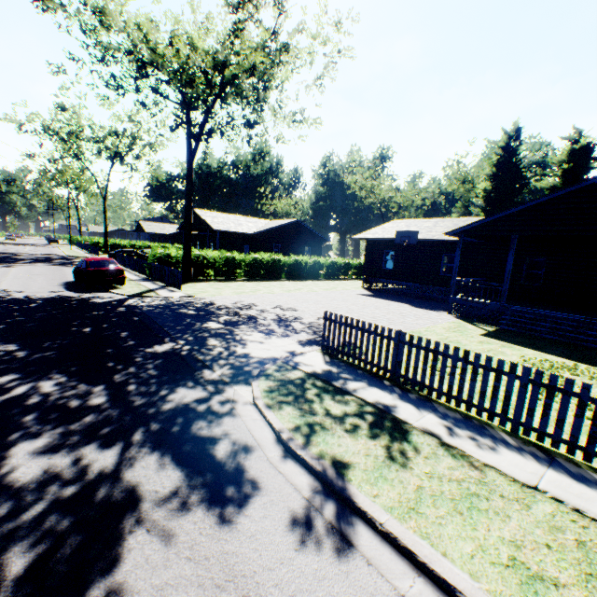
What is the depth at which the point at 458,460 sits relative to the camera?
14.4 feet

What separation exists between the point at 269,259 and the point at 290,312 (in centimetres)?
1559

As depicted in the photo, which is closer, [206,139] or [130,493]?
[130,493]

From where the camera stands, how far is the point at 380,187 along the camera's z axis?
206 ft

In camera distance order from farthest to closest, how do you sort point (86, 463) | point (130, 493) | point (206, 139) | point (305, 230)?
point (305, 230) → point (206, 139) → point (86, 463) → point (130, 493)

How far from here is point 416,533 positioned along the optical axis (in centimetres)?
316

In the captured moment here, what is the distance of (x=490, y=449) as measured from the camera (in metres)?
4.71

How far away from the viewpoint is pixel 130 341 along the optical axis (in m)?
8.58

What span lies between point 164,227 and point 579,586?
7283 centimetres

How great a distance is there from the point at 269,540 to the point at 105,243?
56260 millimetres

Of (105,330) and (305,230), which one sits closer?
(105,330)

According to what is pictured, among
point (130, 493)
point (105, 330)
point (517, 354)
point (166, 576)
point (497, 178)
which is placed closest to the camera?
point (166, 576)

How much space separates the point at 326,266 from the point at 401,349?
2803 centimetres

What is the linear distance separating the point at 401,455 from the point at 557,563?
180cm

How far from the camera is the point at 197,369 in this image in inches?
276

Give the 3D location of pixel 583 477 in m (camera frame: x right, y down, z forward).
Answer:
(4.04, 2.53, 4.23)

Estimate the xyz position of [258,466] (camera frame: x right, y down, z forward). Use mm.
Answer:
(-546, 2320, 4113)

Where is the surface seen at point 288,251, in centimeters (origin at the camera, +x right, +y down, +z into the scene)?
(-122, -586, 3712)

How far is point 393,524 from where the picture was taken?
10.6 ft

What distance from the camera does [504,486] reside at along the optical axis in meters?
3.93

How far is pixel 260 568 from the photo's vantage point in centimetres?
281

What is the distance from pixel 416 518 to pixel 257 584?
182cm
